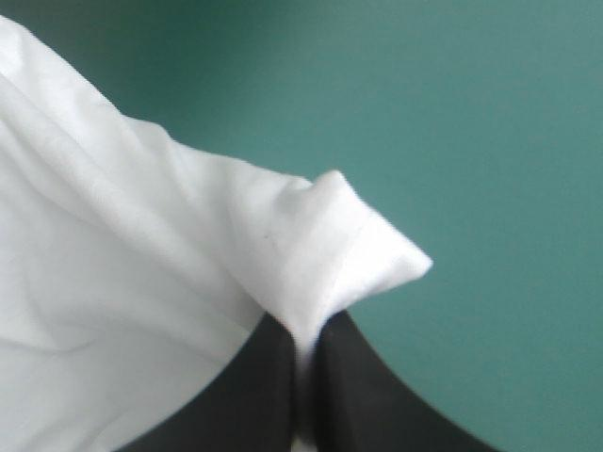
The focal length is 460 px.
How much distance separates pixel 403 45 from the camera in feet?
1.212

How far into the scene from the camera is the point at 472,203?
1.121 ft

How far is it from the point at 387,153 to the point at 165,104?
161mm

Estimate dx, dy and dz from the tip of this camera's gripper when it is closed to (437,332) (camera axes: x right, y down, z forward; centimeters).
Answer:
(9.0, 5.4, 18.9)

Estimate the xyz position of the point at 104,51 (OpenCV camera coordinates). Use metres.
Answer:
(-0.135, -0.106, 0.324)

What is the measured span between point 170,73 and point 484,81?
24.3cm

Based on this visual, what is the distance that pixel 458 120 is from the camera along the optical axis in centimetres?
35.9

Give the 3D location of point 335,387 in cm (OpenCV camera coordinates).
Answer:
(0.6, 3.0, 7.8)

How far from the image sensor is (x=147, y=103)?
31.9 centimetres

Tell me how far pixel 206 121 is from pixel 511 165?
0.229 metres

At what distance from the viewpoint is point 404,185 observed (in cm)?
33.6

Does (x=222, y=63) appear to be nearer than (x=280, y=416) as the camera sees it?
No

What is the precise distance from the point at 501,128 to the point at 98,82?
0.976 ft

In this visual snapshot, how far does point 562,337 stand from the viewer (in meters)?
0.326

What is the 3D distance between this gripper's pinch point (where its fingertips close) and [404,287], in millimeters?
207

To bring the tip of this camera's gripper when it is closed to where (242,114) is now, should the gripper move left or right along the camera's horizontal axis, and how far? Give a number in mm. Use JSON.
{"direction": "left", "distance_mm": 42}

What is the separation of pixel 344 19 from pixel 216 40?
4.03 inches

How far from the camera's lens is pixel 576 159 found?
0.368 meters

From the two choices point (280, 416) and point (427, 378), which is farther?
point (427, 378)

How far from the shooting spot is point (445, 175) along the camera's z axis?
0.344m

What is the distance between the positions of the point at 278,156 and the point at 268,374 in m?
0.252

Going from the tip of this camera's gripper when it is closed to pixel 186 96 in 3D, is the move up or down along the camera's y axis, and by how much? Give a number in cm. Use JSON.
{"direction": "up", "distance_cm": 10.7}

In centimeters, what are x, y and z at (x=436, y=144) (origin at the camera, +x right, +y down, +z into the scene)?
(10.2, -4.5, 35.0)

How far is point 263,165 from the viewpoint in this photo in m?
0.321

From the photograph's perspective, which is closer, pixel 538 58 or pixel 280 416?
pixel 280 416
